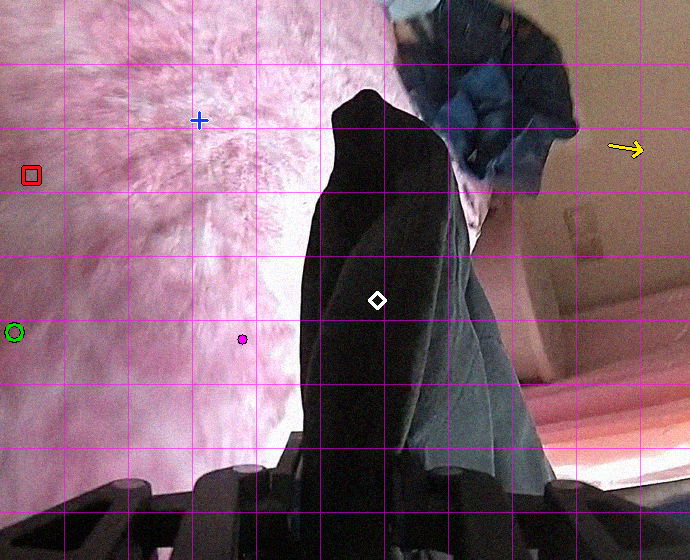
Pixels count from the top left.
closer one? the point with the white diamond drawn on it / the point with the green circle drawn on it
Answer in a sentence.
Comparing the point with the white diamond drawn on it and the point with the green circle drawn on it, the smaller distance from the camera belongs to the point with the white diamond drawn on it.

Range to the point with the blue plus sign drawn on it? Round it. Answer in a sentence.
Along the camera's viewing axis, the point with the blue plus sign drawn on it is 41cm out.

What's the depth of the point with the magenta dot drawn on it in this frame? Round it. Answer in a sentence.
The estimated depth of the point with the magenta dot drawn on it from the camera is 38cm.

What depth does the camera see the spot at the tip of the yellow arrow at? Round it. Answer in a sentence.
Seen from the camera, the spot at the tip of the yellow arrow lies at a depth of 137cm.

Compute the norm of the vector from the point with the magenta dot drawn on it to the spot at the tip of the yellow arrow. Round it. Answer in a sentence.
The distance from the point with the magenta dot drawn on it to the spot at the tip of the yellow arrow is 141cm.

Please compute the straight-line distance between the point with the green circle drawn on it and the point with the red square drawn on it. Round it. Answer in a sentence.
Measured point to point, the point with the green circle drawn on it and the point with the red square drawn on it are 9cm apart.

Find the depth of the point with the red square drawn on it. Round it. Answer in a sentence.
The range from the camera to the point with the red square drawn on it is 26cm.

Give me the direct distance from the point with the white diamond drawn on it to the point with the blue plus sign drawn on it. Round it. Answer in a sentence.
The point with the white diamond drawn on it and the point with the blue plus sign drawn on it sit about 33cm from each other.

